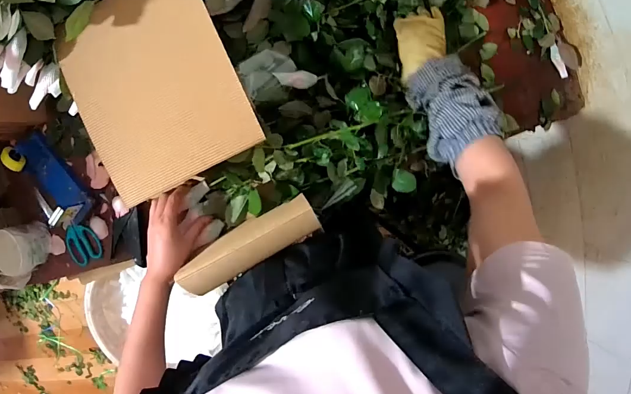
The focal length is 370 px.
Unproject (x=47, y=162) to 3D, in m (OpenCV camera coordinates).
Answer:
(-0.522, -0.055, 0.574)

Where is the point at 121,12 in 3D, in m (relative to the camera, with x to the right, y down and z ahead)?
(-0.251, -0.236, 0.382)

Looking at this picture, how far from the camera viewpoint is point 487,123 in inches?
17.25

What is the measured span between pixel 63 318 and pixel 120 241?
1338mm

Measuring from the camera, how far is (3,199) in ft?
1.781

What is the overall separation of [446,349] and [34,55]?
0.549 meters

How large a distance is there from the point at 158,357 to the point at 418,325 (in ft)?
1.296

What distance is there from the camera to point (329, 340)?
25.6cm

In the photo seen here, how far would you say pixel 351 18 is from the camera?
1.879 feet

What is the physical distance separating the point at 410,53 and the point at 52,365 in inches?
84.48

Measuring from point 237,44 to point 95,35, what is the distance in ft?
0.700

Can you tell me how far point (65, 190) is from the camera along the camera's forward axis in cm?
57.2

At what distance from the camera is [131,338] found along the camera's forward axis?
43.3 centimetres

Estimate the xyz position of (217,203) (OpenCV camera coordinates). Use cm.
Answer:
(-15.0, 1.2, 55.0)

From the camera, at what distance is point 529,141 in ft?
3.448

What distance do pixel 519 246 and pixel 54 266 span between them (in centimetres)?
79.5

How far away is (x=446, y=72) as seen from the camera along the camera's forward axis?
0.476m

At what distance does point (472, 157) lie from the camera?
43.0 cm
